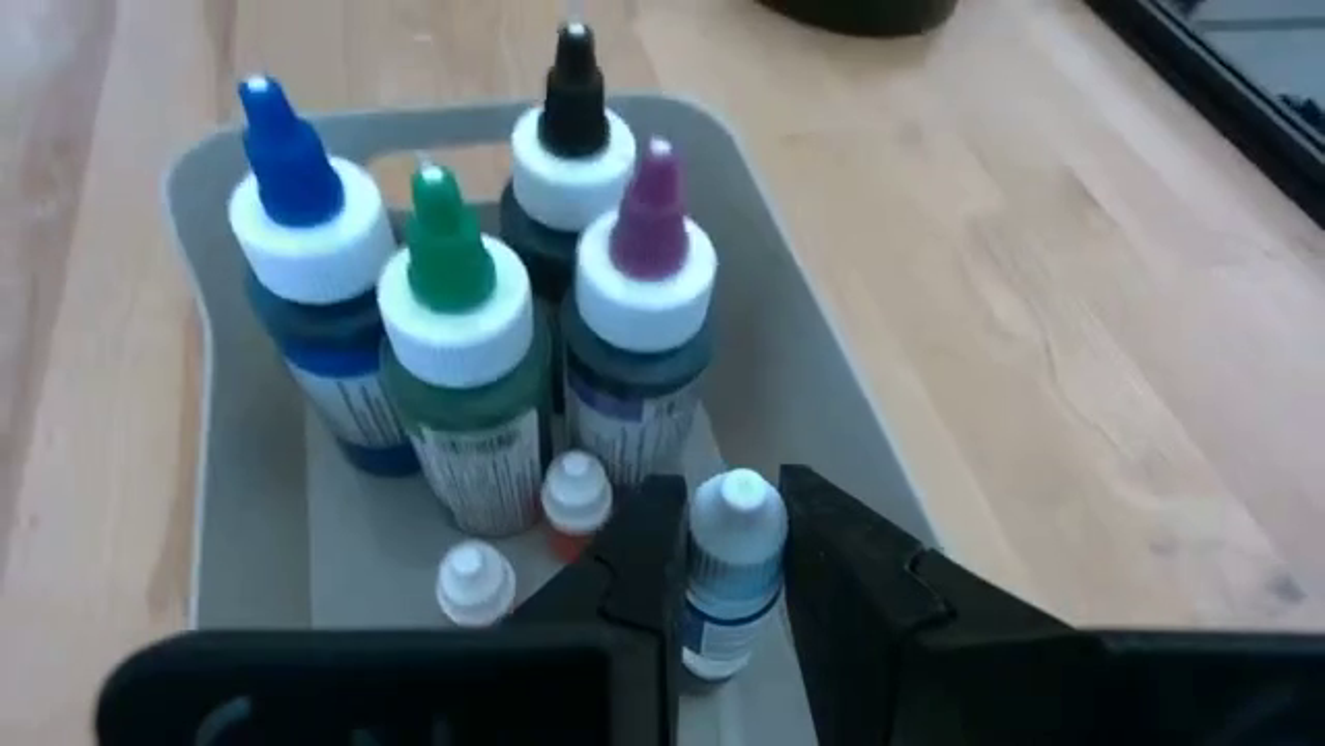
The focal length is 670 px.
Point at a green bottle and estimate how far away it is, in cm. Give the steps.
Position in the image: (466, 351)
Edges: (384, 354), (550, 345)
Size in pixels = √((550 − 384)² + (354 − 345)²) = 166 px
True size ≈ 3.1 cm
Depth = focal length × true size ÷ size in pixels = 670 × 3.1 ÷ 166 = 12.5 cm
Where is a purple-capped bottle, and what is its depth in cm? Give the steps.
Position in the image: (636, 332)
Edges: (562, 308), (706, 316)
Size in pixels = √((706 − 562)² + (316 − 308)²) = 144 px
True size ≈ 3.0 cm
Depth = focal length × true size ÷ size in pixels = 670 × 3.0 ÷ 144 = 14.0 cm
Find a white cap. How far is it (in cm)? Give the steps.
Position in the image: (477, 572)
Edges: (437, 584), (514, 584)
Size in pixels = 514 − 437 = 77 px
True size ≈ 1.8 cm
Depth = focal length × true size ÷ size in pixels = 670 × 1.8 ÷ 77 = 15.7 cm
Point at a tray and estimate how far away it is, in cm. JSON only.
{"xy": [324, 539], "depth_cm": 18.6}
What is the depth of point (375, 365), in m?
0.144
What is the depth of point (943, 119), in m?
0.336
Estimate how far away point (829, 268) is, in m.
0.271
